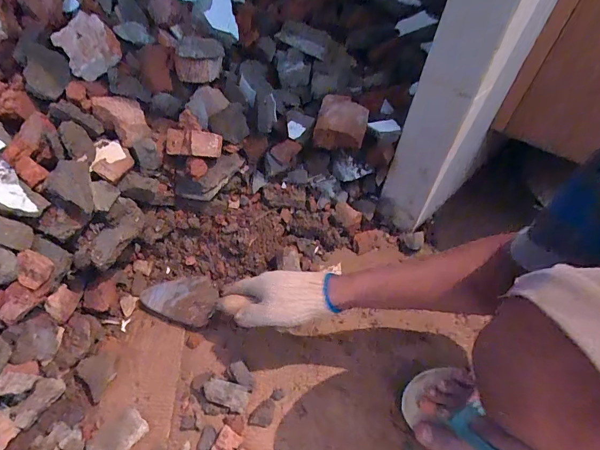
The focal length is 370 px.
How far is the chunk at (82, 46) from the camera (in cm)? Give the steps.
Edges: (68, 22), (107, 71)
True span ~ 10.5 cm
Span in pixels = sqrt((107 - 68)**2 + (71 - 22)**2) = 63 px
Distance = focal length * true span / span in pixels = 370 * 10.5 / 63 = 61.7 cm
